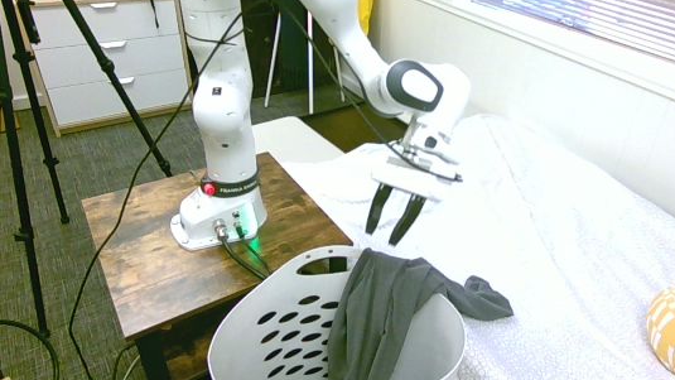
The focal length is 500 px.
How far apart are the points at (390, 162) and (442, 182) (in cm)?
15.2
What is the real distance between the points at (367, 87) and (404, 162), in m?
0.17
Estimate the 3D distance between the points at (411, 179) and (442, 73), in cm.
21.0
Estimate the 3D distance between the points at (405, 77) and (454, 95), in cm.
10.8
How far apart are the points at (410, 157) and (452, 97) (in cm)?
13.8
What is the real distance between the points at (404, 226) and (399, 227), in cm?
1.1
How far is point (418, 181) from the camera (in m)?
0.90
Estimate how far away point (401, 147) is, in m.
0.99
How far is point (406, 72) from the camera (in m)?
0.90
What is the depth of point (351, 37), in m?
0.98
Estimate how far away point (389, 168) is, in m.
0.98
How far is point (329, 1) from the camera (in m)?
0.86
